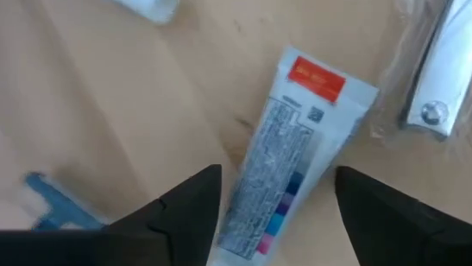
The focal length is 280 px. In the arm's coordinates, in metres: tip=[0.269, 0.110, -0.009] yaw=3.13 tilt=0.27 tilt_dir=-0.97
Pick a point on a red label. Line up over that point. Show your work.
Red label: pixel (317, 79)
Where the gripper would land: (285, 174)
Error right in the picture ≈ 0.011 m
Error up in the picture ≈ 0.037 m
Picture right, in the arm's axes = (cos(yaw), sin(yaw)) = (cos(3.13), sin(3.13)) = (-1.000, 0.012)
Picture up, in the arm's axes = (-sin(yaw), cos(yaw)) = (-0.012, -1.000)
Move = error right × picture right + error up × picture up = 0.011 × (-1.000, 0.012) + 0.037 × (-0.012, -1.000) = (-0.011, -0.037) m
New position = tip + move = (0.269, 0.110) + (-0.011, -0.037) = (0.258, 0.073) m
Distance to move = √((-0.011)² + (-0.037)²) = 0.039 m
Lined up before moving (within 0.02 m)? 0.039 ≥ 0.02, so no
